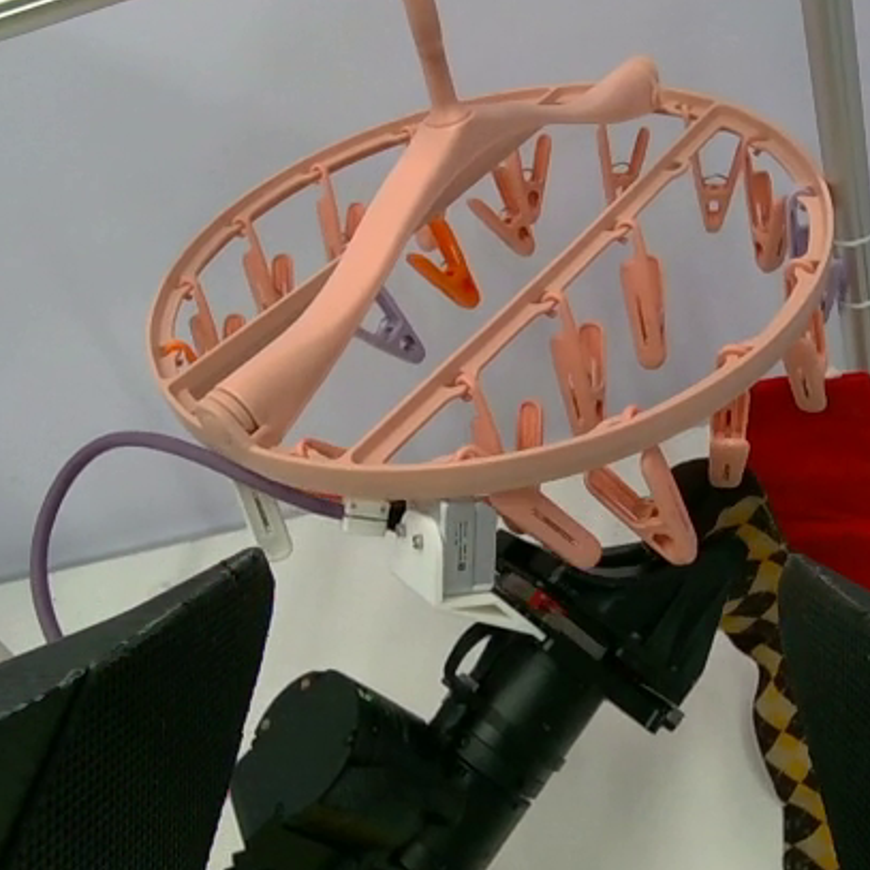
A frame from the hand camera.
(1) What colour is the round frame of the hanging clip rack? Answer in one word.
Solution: Pink
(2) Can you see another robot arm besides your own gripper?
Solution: Yes, a black one.
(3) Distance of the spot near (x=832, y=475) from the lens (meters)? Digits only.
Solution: 0.409
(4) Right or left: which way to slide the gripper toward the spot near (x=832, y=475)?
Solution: right
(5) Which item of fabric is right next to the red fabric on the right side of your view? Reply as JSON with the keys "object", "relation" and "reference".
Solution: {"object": "black, yellow and white checkered fabric", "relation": "next to", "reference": "red fabric"}
